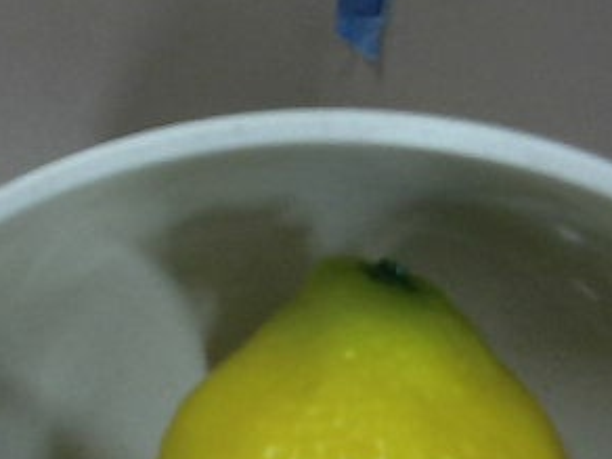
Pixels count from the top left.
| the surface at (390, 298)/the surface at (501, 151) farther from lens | surface at (390, 298) |
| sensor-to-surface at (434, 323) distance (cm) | 13 |
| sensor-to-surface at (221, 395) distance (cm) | 13 |
